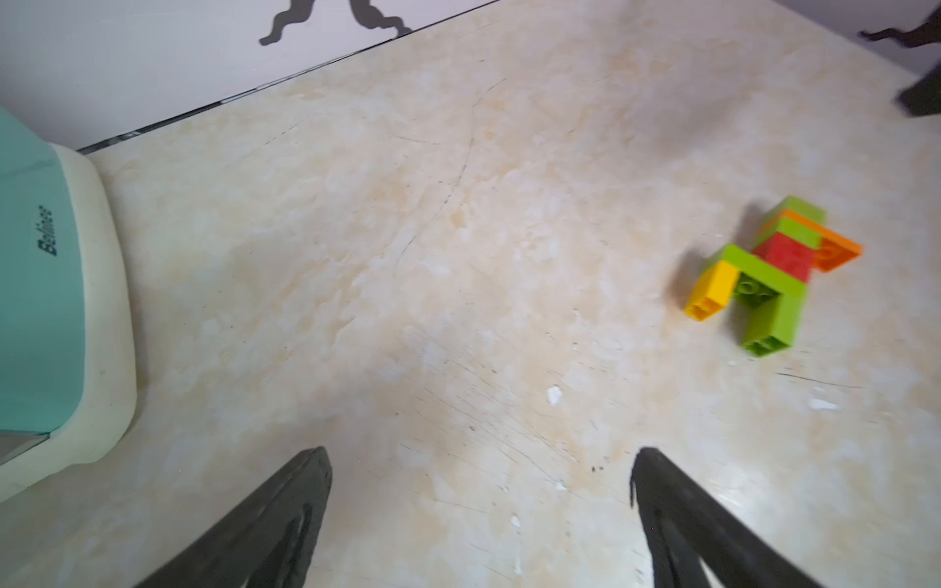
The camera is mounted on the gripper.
Distance from the claw tips to the giraffe located at (764, 274) is estimated at 0.28 m.
